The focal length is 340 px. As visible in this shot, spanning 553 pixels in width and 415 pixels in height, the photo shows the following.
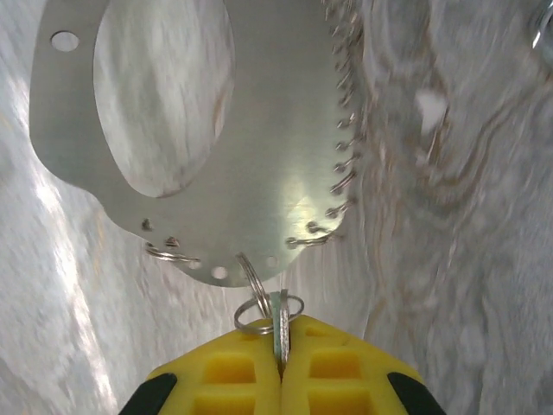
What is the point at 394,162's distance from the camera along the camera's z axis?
178 millimetres

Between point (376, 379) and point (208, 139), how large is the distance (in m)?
0.13

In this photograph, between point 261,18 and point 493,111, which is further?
point 493,111

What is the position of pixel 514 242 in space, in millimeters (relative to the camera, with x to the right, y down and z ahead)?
(136, 20, 192)

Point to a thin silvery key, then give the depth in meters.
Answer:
(279, 322), 0.081 meters

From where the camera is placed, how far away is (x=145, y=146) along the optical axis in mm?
156

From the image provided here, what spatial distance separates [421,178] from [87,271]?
0.17m

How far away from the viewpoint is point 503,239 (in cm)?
19.1

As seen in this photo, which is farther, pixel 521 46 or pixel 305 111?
pixel 521 46

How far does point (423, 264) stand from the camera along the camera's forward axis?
18.2 cm

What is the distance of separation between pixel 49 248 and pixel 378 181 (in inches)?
6.31

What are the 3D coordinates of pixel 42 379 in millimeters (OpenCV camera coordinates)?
(-105, 77, 149)

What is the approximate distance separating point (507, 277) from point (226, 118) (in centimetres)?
17.9

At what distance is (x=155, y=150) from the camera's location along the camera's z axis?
0.16 metres

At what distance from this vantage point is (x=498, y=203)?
0.622 ft

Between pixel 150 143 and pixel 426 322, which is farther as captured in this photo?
pixel 426 322

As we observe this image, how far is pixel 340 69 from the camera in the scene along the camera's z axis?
0.17 metres

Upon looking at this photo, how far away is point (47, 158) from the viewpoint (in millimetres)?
147
